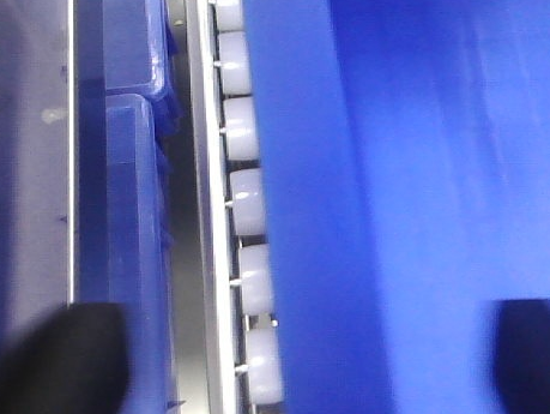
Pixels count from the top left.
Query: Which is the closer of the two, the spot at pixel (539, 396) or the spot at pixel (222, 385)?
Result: The spot at pixel (539, 396).
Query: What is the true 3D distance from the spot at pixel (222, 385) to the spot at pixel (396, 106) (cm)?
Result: 16.2 centimetres.
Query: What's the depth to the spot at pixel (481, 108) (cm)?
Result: 27.0 centimetres.
